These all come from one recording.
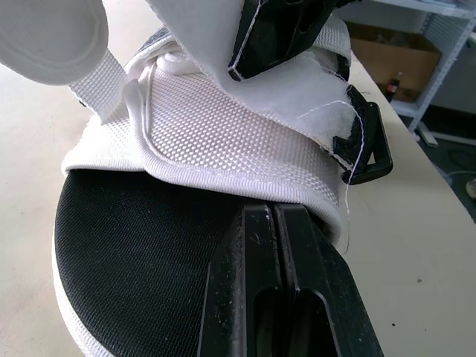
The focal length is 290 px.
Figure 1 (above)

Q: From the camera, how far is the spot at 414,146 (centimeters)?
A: 20.8
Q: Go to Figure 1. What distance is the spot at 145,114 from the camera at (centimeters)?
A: 11.2
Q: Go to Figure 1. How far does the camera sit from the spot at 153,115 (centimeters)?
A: 11.0
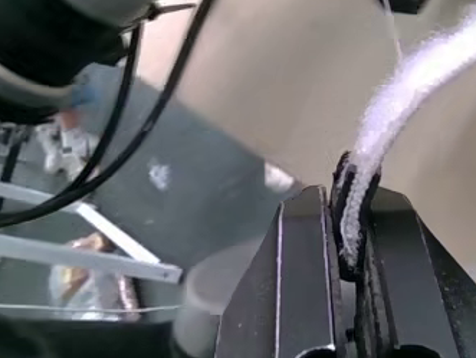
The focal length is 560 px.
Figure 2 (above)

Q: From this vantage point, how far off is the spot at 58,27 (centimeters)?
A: 20.7
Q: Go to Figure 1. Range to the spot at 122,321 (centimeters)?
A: 7.9
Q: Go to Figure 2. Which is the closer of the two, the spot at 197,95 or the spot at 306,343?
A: spot at 306,343
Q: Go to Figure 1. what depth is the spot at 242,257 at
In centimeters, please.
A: 6.0
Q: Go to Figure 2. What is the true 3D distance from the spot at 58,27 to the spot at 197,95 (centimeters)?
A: 7.5
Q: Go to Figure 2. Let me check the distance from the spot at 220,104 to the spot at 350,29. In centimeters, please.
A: 7.3
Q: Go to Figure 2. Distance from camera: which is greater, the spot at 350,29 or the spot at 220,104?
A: spot at 220,104
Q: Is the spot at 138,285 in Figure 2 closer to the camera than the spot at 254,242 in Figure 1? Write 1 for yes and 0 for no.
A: 0
